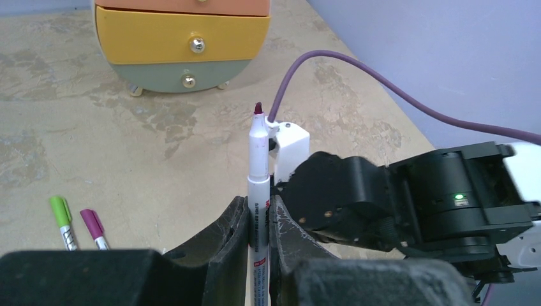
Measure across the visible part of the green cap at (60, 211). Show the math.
Physical span ~ 3.9 cm
Opposite edges: (56, 196), (65, 225)
Apparent span = sqrt((65 - 56)**2 + (225 - 196)**2) = 30 px
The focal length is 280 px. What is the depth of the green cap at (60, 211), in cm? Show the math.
Depth = focal length * physical span / apparent span = 280 * 3.9 / 30 = 36.4 cm
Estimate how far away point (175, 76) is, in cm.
42.7
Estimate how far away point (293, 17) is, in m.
0.731
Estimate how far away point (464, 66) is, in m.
0.602
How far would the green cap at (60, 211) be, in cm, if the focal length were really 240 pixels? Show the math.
Depth = focal length * physical span / apparent span = 240 * 3.9 / 30 = 31.2 cm
